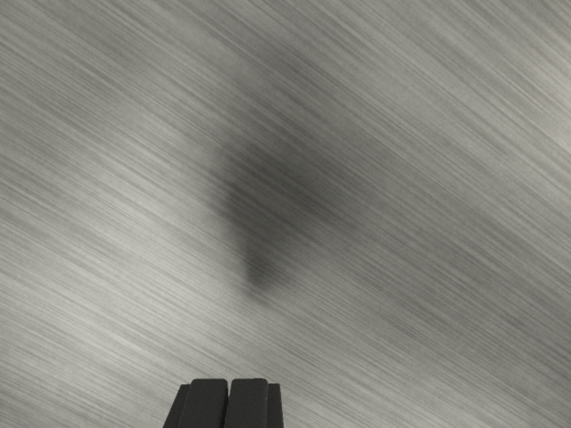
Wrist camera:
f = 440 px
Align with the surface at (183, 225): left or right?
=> left
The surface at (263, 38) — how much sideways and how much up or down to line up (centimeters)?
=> right by 0.5 cm, then up by 6.7 cm
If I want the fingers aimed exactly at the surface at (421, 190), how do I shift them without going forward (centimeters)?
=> right by 3.9 cm, then up by 3.6 cm
